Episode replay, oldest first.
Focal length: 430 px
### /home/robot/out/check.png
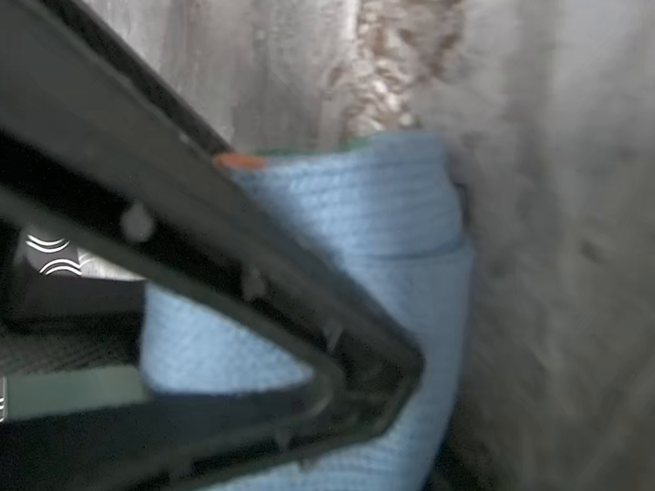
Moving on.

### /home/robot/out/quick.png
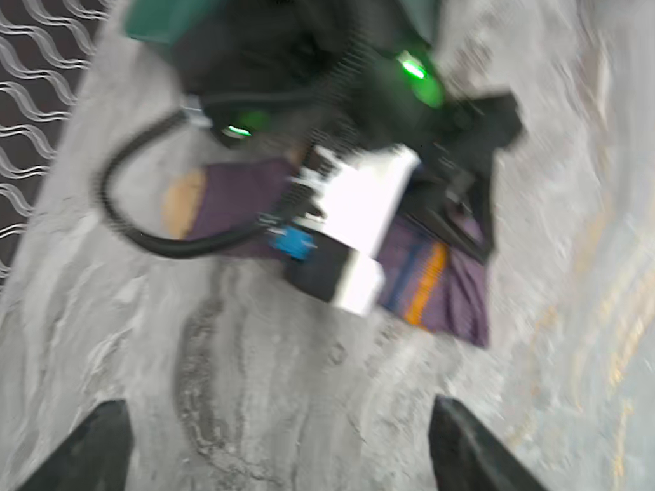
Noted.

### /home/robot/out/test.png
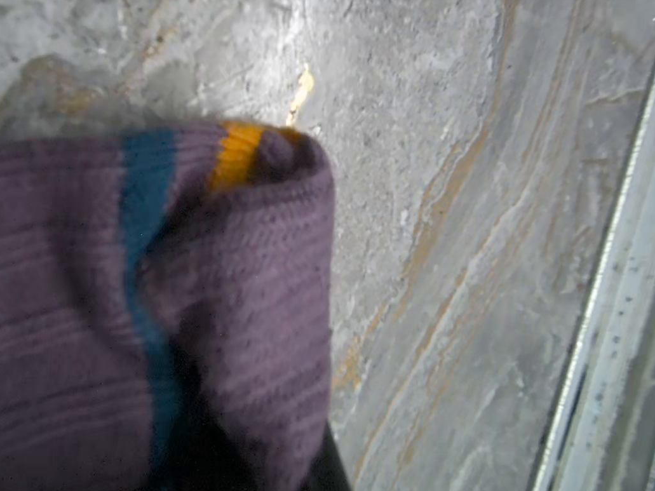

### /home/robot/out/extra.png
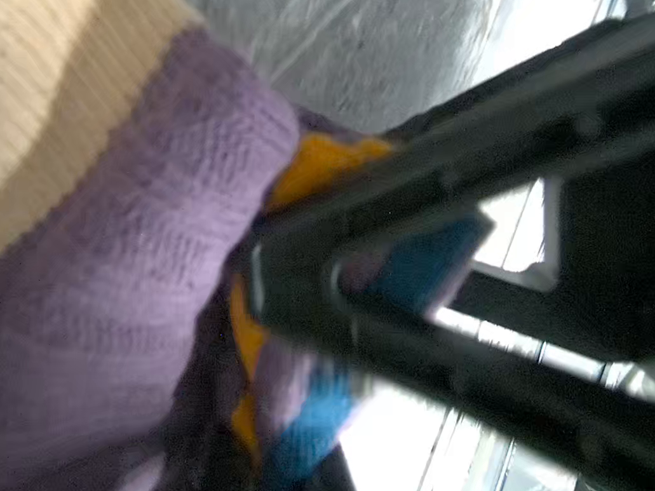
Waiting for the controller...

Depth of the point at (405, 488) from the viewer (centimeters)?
Roughly 21.5 cm
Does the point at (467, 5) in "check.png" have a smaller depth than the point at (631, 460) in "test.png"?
Yes
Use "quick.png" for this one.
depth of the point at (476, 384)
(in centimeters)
Roughly 30.4 cm
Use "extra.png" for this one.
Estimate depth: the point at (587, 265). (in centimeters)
Roughly 9.5 cm
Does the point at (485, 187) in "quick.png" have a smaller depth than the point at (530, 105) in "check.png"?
No
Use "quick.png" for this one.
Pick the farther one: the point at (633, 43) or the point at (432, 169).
The point at (633, 43)
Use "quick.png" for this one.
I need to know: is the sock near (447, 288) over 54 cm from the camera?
No
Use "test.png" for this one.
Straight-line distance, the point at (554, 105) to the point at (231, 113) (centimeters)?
Roughly 11.6 cm
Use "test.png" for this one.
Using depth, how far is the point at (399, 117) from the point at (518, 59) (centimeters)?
Roughly 5.0 cm
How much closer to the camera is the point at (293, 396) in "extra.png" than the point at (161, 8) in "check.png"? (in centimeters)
8.8 cm
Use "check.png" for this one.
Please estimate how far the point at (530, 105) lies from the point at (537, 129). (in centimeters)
Roughly 0.4 cm
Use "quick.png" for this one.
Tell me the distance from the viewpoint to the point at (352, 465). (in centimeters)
Roughly 32.2 cm
